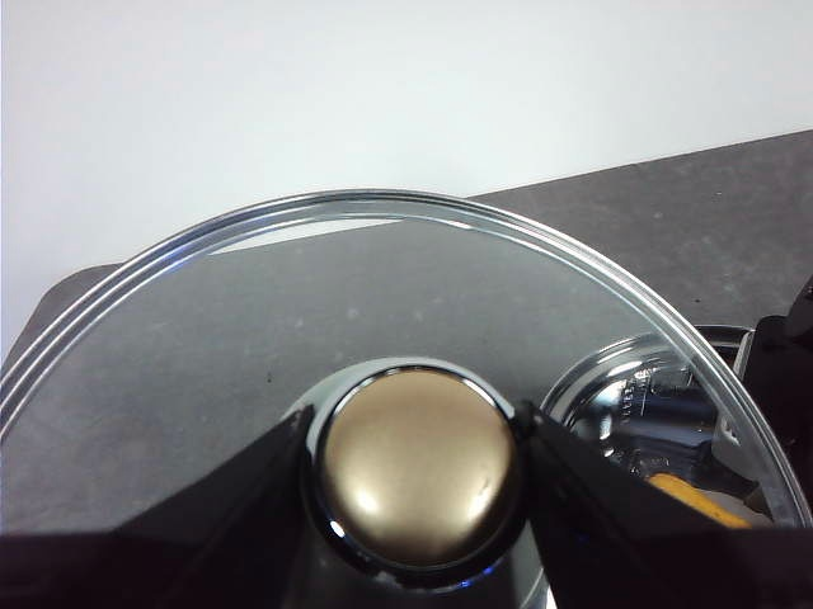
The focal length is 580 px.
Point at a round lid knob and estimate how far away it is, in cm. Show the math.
Pixel: (419, 457)
Opposite edges: (419, 369), (419, 567)
Size in the image = 567 - 369 = 198 px
Physical size: about 3.6 cm
Distance from the camera = focal length * physical size / size in the image = 580 * 3.6 / 198 = 10.5 cm
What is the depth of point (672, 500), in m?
0.09
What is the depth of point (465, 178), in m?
0.79
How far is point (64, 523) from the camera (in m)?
0.53
